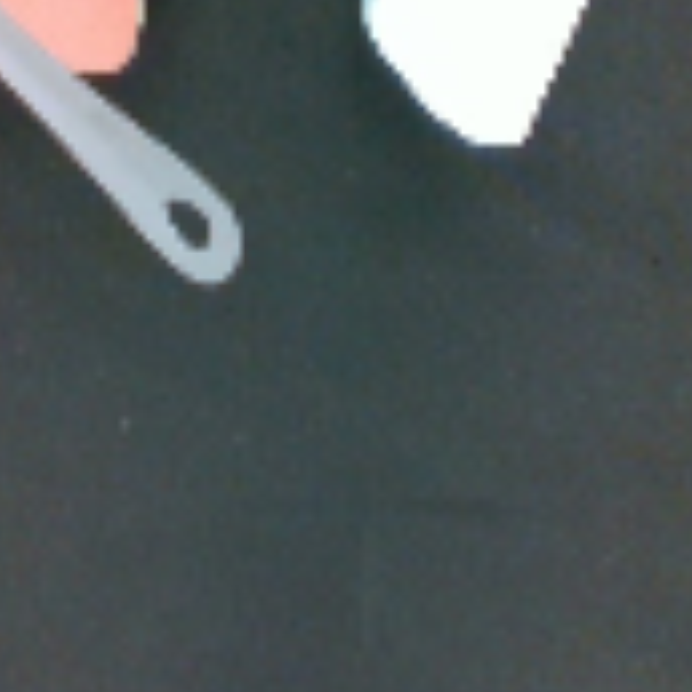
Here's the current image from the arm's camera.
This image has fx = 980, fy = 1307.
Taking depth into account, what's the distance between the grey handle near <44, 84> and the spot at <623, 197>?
17.8 cm
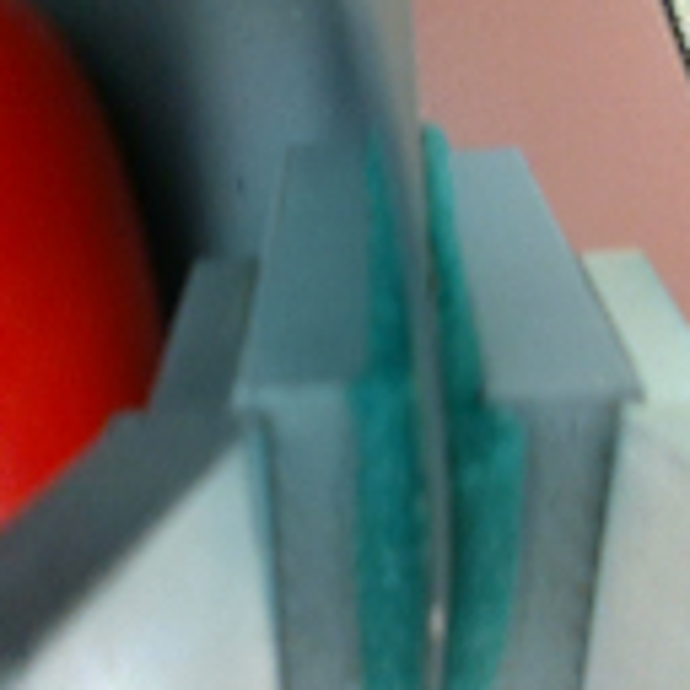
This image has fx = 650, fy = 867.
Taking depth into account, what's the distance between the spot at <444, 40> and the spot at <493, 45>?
1.5 cm
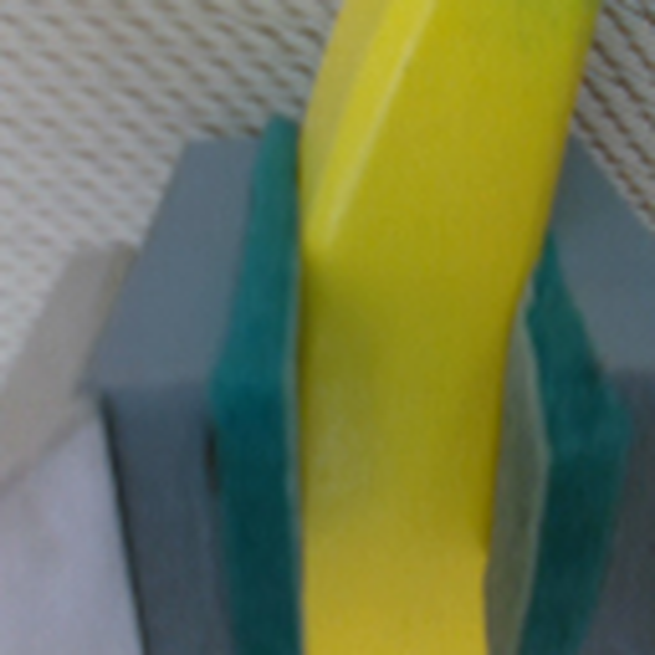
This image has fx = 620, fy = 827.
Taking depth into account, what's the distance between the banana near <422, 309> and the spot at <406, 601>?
1.7 cm
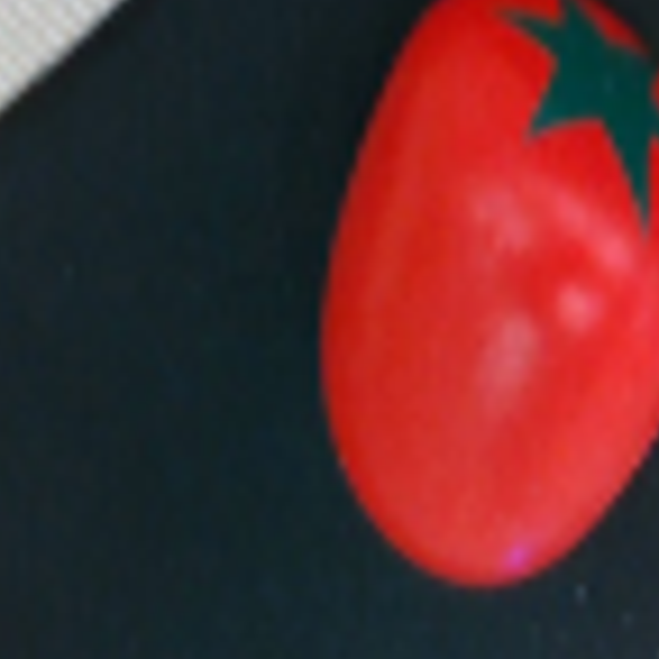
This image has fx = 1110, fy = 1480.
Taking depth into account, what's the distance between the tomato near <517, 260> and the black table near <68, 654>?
9.8 cm
